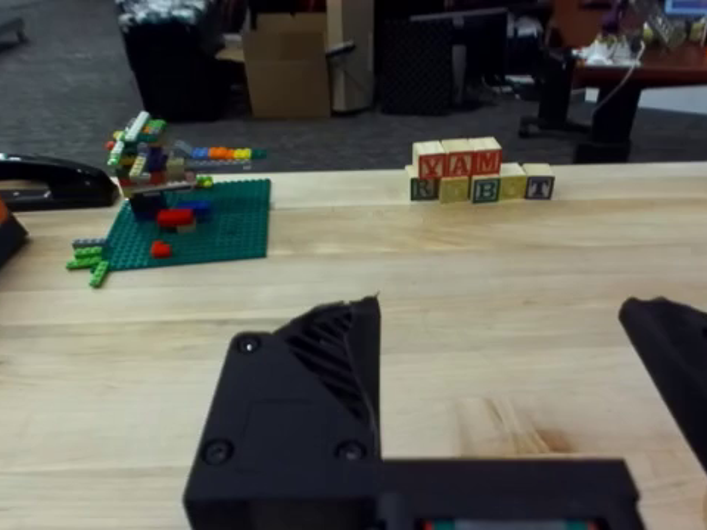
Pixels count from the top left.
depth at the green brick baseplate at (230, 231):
56.0 cm
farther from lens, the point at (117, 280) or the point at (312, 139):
the point at (312, 139)
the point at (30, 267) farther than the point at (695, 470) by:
21.3 cm
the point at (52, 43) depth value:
503.9 cm
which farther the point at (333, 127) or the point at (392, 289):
the point at (333, 127)
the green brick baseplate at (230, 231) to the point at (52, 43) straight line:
554.7 cm
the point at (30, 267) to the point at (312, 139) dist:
263.3 cm
